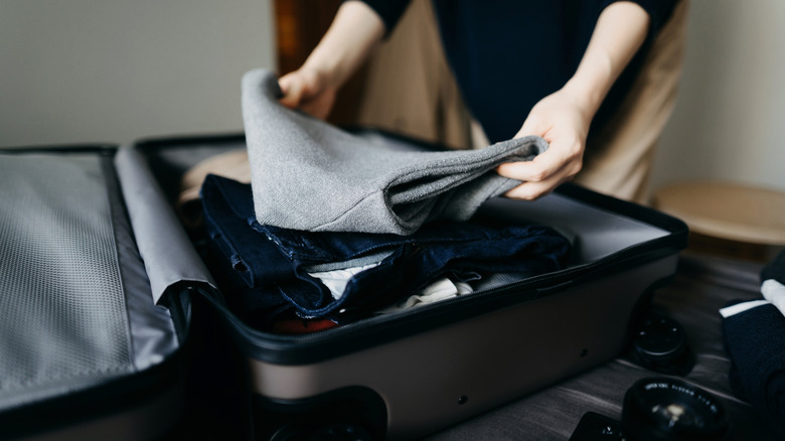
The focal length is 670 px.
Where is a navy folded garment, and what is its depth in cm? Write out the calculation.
Position in the image: (340, 251)
Endpoints: (216, 248), (564, 260)
Apparent span = √((564 - 216)² + (260 - 248)²) = 348 px
Real span ≈ 36.1 cm
Distance = focal length · real span / apparent span = 670 · 36.1 / 348 = 69.5 cm
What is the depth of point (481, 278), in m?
0.726
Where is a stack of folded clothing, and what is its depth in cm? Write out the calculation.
Position in the image: (358, 221)
Endpoints: (204, 211), (567, 242)
Apparent span = √((567 - 204)² + (242 - 211)²) = 364 px
Real span ≈ 37.9 cm
Distance = focal length · real span / apparent span = 670 · 37.9 / 364 = 69.8 cm
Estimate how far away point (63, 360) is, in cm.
54.2
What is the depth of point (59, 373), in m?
0.532
